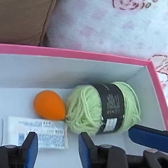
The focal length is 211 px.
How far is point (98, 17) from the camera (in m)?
0.249
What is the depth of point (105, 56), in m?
0.271
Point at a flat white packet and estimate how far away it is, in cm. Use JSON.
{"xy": [48, 136], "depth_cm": 28.7}
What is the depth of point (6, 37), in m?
0.232
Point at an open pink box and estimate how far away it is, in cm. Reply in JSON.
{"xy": [43, 48], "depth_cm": 23.7}
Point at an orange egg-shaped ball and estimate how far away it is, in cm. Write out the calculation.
Location: (49, 105)
Endpoints: (32, 105), (65, 105)
Size in the image = 65 - 32 = 33 px
Physical size ≈ 4.6 cm
Distance = focal length · physical size / size in the image = 211 · 4.6 / 33 = 29.4 cm
